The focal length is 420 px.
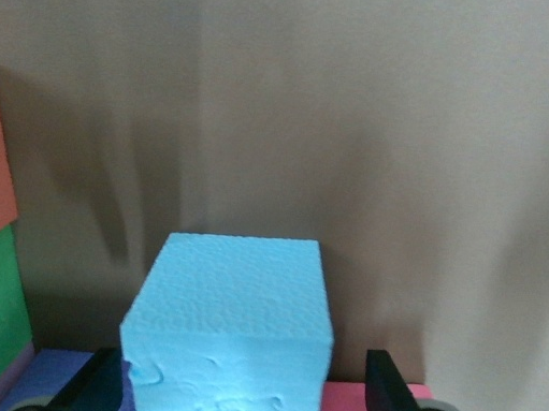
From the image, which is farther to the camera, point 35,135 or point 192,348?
point 35,135

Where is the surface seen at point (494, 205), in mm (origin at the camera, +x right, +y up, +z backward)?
(84, 0, -159)

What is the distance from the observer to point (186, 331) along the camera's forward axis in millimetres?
110

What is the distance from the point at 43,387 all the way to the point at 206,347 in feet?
0.34

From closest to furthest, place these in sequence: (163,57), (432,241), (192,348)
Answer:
(192,348) → (163,57) → (432,241)

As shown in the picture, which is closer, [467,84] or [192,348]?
[192,348]

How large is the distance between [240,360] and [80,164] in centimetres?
9.6

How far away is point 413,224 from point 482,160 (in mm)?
34

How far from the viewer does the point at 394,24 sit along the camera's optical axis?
0.448ft

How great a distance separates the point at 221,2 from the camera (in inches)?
5.31

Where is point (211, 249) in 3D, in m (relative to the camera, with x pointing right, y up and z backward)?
(-0.023, -0.016, -0.151)

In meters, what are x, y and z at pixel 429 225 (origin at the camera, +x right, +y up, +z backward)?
(0.060, -0.008, -0.162)

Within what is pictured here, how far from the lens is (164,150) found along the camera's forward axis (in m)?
0.15

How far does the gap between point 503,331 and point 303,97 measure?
0.438ft

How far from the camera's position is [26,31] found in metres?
0.14

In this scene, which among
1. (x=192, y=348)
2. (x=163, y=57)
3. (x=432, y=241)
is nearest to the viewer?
(x=192, y=348)

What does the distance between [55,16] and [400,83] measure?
117 mm

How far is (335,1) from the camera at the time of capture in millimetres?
134

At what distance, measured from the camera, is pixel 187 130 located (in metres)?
0.15

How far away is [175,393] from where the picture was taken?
0.12 metres

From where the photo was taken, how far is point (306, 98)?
145 mm

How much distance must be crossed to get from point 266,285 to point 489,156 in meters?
0.09

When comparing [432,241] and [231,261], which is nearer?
[231,261]
